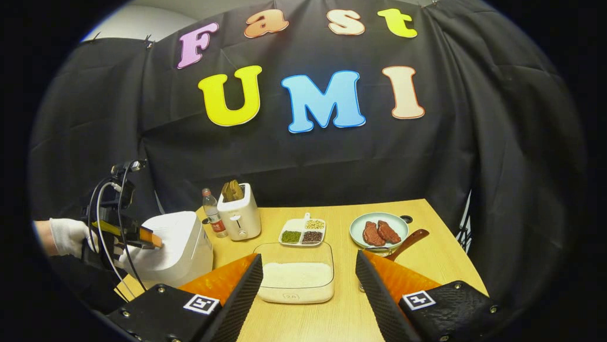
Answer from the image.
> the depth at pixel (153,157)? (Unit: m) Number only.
0.869
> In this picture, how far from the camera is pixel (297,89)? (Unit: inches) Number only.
30.1
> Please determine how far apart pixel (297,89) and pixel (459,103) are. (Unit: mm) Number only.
791
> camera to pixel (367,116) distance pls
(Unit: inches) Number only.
30.3
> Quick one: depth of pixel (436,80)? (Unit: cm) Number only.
66.4
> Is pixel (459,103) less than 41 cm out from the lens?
nope
